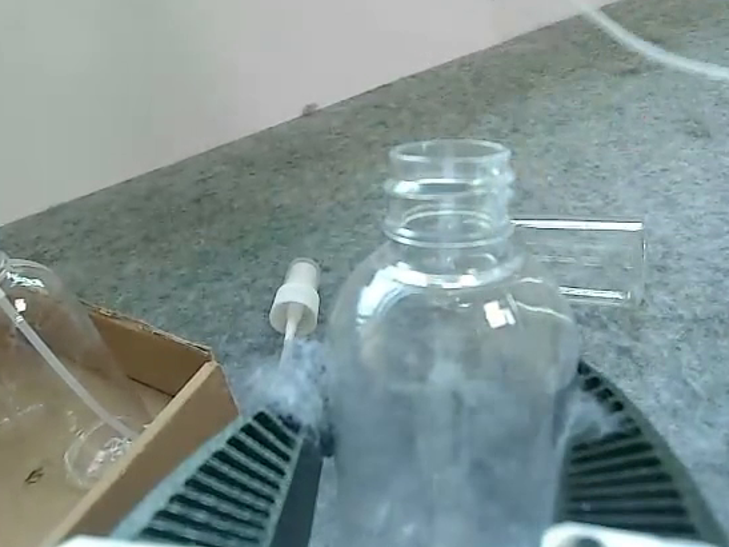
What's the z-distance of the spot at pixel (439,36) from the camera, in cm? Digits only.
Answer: 52
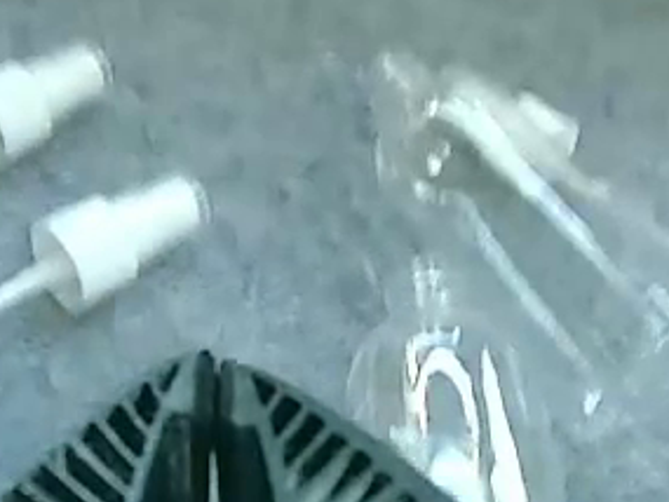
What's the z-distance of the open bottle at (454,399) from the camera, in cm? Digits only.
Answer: 25
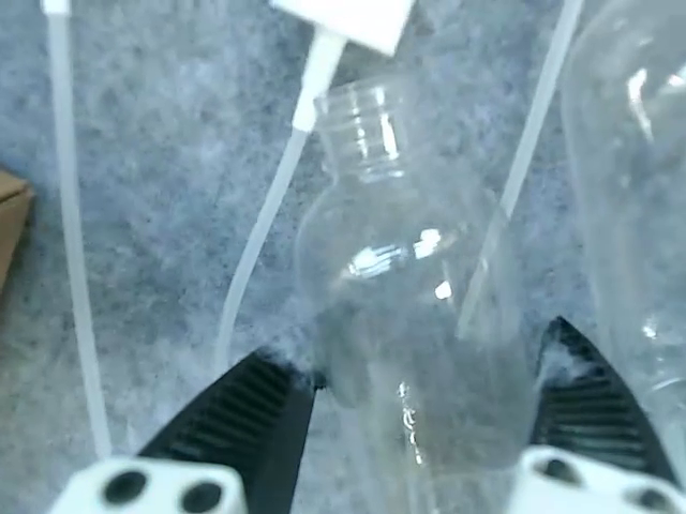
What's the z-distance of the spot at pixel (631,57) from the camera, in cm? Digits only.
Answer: 9
